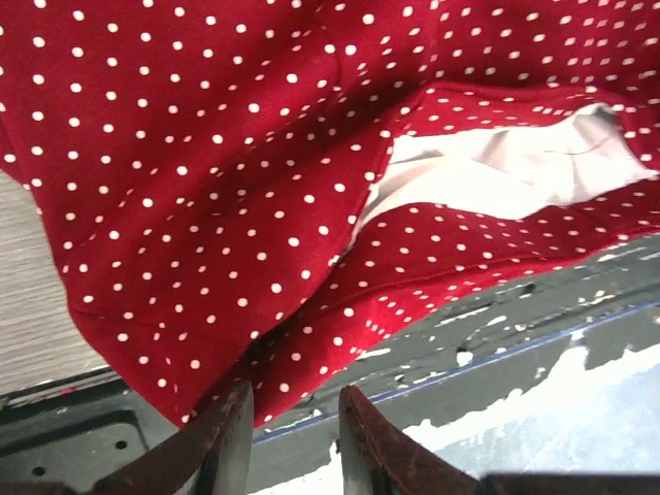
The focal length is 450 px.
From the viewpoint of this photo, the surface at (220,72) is sixteen centimetres away.
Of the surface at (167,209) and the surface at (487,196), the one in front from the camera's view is the surface at (167,209).
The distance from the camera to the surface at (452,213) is twenty-one centimetres.
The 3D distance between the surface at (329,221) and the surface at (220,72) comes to seven centimetres.
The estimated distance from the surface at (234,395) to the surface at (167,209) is nine centimetres.
